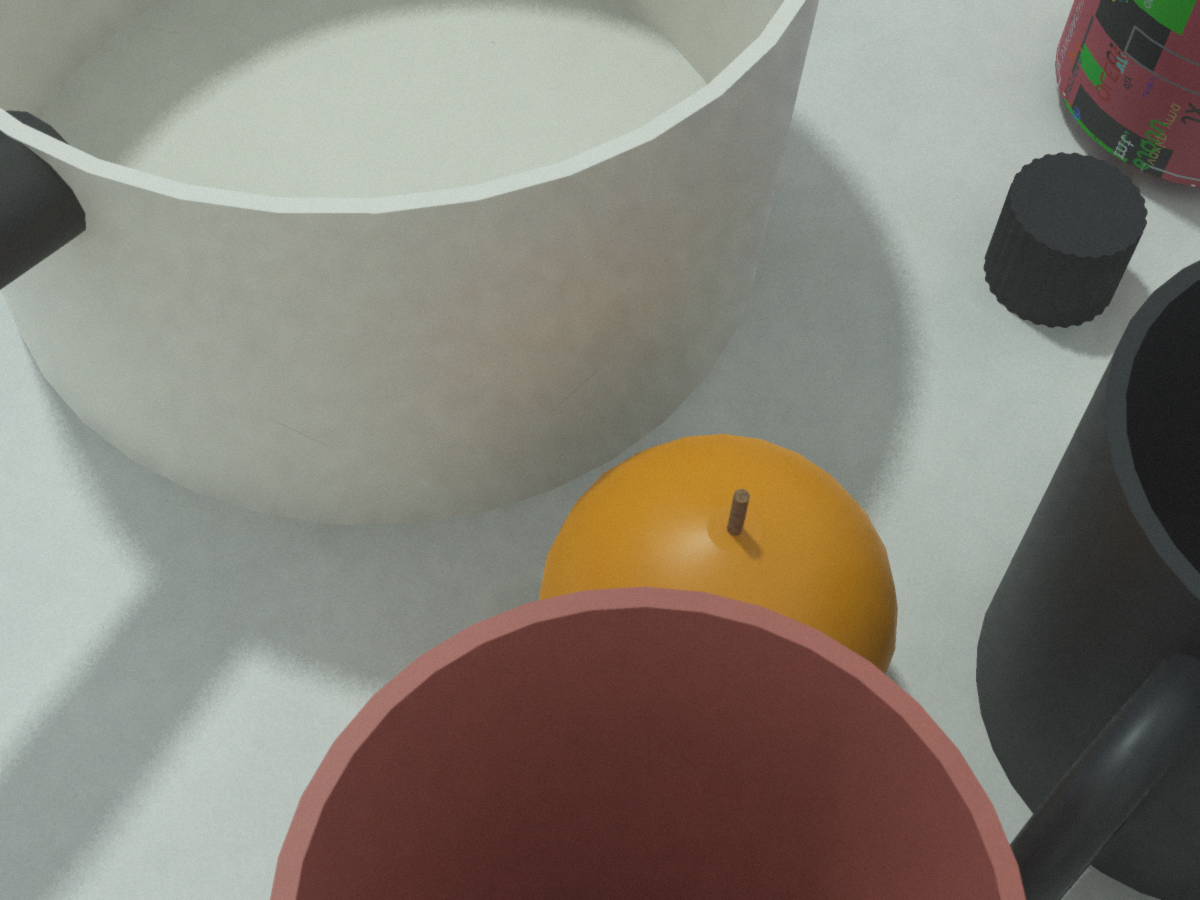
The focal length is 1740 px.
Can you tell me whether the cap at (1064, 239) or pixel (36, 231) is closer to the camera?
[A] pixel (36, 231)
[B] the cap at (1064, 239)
A

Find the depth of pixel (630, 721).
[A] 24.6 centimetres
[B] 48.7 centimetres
A

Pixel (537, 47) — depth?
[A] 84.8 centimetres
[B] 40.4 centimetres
B

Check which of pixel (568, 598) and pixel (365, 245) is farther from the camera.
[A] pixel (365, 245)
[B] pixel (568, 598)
A

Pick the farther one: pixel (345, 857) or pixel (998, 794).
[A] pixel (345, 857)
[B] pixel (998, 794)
B

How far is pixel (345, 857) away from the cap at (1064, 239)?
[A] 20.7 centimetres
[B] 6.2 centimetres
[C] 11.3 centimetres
A

